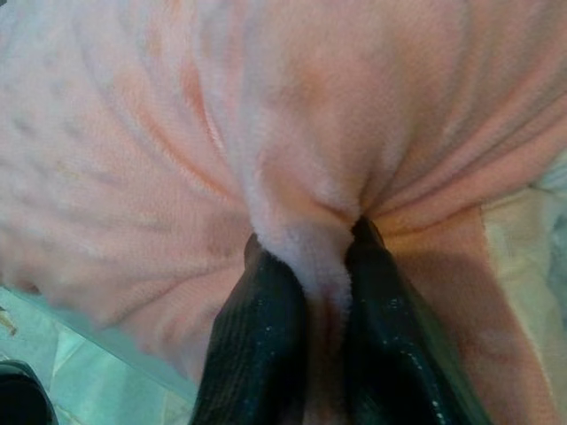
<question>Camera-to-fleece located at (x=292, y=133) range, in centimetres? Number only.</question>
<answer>6.5</answer>
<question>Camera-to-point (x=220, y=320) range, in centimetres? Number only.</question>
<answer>6.2</answer>
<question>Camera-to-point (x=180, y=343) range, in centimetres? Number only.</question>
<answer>11.3</answer>
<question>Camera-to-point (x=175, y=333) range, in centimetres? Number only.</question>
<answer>11.3</answer>
